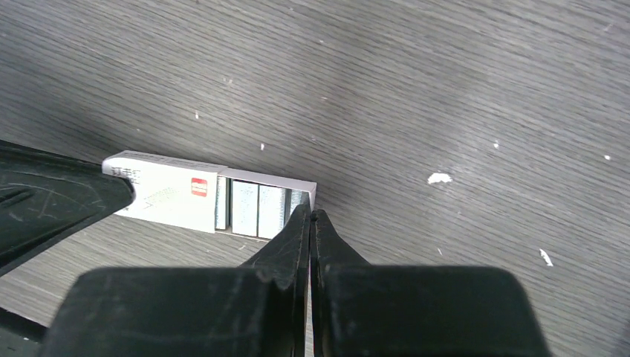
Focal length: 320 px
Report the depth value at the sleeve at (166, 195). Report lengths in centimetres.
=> 15.1 cm
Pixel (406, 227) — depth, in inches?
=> 6.1 in
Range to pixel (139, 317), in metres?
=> 0.031 m
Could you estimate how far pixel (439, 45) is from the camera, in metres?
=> 0.130 m
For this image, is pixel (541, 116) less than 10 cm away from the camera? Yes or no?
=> no
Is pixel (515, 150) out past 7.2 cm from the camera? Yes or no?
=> yes
